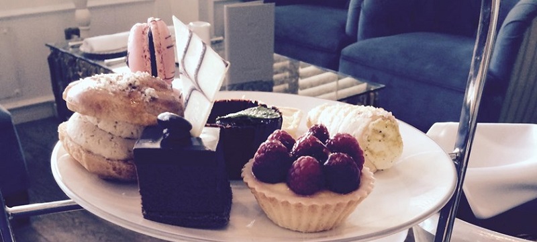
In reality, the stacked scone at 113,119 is 52 millimetres wide.
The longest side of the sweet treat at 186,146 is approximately 79 millimetres.
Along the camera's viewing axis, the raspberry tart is 319 millimetres out.
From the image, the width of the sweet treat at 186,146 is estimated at 35 millimetres.
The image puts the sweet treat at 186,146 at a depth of 308 millimetres.
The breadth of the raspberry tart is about 55 millimetres.
